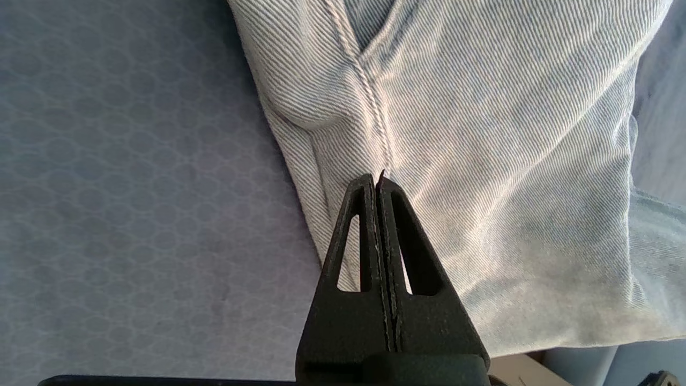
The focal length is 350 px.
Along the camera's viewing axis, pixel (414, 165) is 6.0 inches out.
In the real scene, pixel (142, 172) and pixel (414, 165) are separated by 4.1 inches, point to point.
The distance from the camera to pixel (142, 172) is 4.2 inches.
